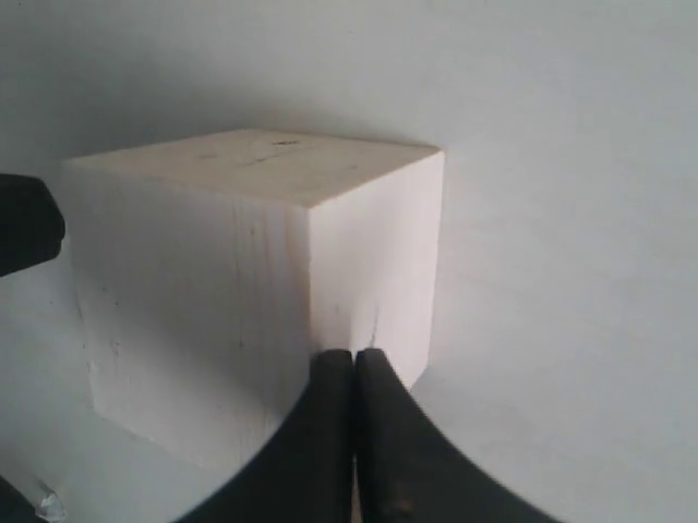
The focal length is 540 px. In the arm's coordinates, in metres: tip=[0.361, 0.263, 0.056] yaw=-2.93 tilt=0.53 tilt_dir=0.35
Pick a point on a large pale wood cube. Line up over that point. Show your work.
Large pale wood cube: at (238, 253)
Where the gripper would land: (461, 265)
Error right in the image ~ -0.028 m
Error up in the image ~ 0.028 m
Image right, in the arm's axes = (cos(yaw), sin(yaw)) = (cos(-2.93), sin(-2.93)) = (-0.978, -0.210)
Image up, in the arm's axes = (-sin(yaw), cos(yaw)) = (0.210, -0.978)
Move = error right * image right + error up * image up = -0.028 * (-0.978, -0.210) + 0.028 * (0.210, -0.978) = (0.033, -0.022) m
Goal = tip + move = (0.361, 0.263) + (0.033, -0.022) = (0.394, 0.241) m
Distance to move = sqrt(0.033**2 + (-0.022)**2) = 0.040 m
Lined up already (within 0.02 m)? 0.040 >= 0.02, so no
